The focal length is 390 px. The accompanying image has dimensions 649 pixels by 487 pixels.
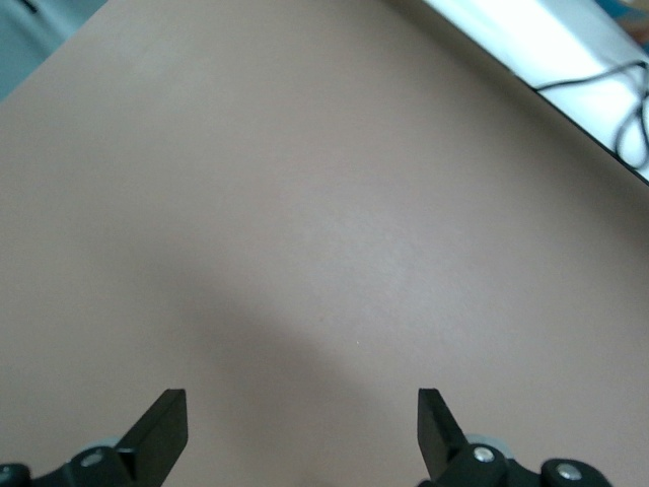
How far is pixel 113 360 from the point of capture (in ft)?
1.408

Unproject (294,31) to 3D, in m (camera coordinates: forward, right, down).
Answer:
(0.474, -0.040, -0.262)

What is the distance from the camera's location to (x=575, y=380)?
42.3 cm

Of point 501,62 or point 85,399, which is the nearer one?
point 85,399

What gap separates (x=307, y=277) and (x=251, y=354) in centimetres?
10.4

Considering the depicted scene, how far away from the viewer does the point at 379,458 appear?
1.361 feet

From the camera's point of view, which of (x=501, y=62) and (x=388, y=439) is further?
(x=501, y=62)

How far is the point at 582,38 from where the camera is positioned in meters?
0.471

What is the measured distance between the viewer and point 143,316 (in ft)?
1.426

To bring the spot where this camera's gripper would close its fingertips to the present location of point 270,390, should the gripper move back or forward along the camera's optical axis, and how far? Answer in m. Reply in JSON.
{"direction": "forward", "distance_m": 0.260}

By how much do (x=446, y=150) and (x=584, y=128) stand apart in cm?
16.6

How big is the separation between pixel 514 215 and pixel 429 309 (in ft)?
0.479

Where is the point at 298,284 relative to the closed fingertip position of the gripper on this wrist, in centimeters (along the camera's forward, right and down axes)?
(27.4, -2.2, -2.2)

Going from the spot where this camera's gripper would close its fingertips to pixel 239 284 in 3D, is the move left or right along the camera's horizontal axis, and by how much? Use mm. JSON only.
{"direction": "left", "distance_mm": 88}

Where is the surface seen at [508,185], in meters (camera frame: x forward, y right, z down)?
(0.450, 0.208, -0.072)

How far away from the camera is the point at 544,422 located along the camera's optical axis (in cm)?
41.8

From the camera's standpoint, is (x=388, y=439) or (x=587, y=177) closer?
(x=388, y=439)

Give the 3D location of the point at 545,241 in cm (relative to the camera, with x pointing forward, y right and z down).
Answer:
(44.2, 24.6, -0.7)

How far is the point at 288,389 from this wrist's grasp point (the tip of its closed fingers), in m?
0.277

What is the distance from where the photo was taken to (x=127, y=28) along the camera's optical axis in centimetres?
47.5

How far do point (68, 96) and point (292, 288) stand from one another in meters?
0.353

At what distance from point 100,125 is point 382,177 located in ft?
1.107

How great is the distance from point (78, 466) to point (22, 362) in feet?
1.414

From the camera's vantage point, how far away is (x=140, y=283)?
43.9 cm

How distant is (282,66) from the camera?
46.9cm
